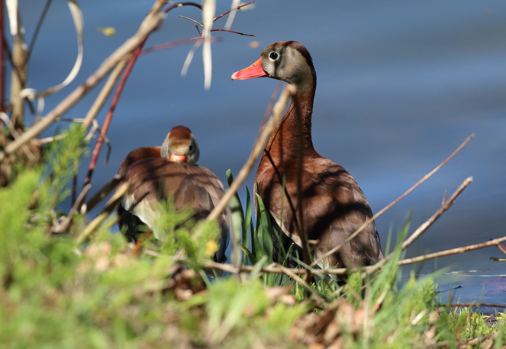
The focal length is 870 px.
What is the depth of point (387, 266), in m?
1.173
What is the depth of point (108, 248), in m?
1.078
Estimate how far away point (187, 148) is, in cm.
179.6
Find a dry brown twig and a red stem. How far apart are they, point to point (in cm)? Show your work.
Dry brown twig: pixel (255, 150), depth ≈ 108.9 cm
Red stem: pixel (112, 111), depth ≈ 120.0 cm
Gap in the image plane ≈ 20.5 cm
Depth gap = 120.0 - 108.9 = 11.1 cm
Straight-line distance = √(gap in the image plane² + depth gap²) = √(20.5² + 11.1²) = 23.3 cm
